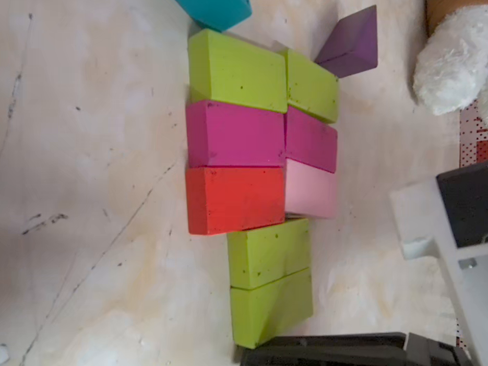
[request] Confirm or deny: the red block seen at x=234, y=196 is wider than 6.1 centimeters. Reply YES or NO.
[reply] NO.
[request] Camera-to-pink block seen at x=234, y=134 range?
[reply] Roughly 17.2 centimeters from the viewpoint.
[request] What's the spatial distance between the red block seen at x=234, y=196 and the pink block seen at x=234, y=134?
[reply] Looks like 2.8 centimeters.
[request] what depth is the red block seen at x=234, y=196 at
[reply] About 17.2 centimeters from the camera.
